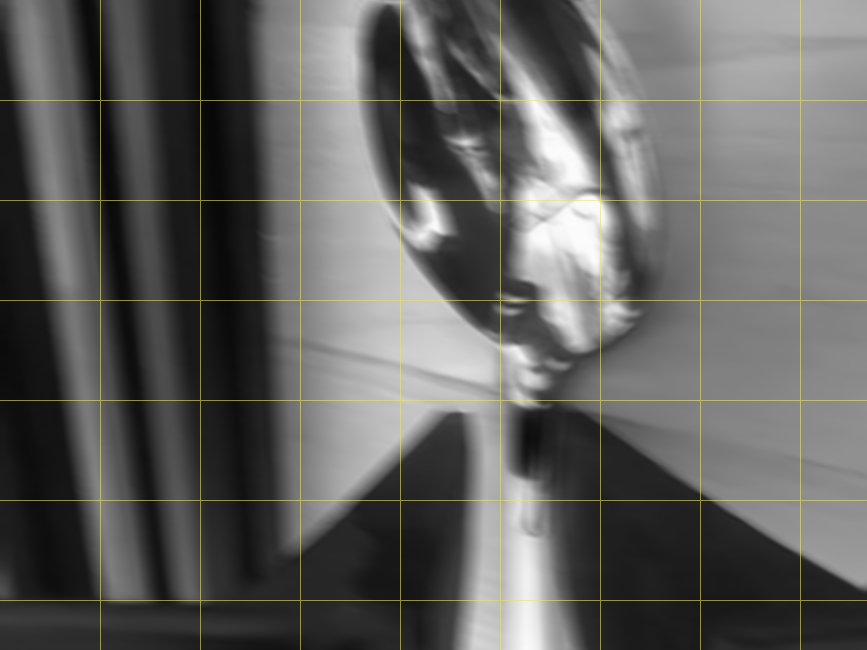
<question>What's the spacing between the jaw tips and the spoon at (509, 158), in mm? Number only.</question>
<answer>41</answer>
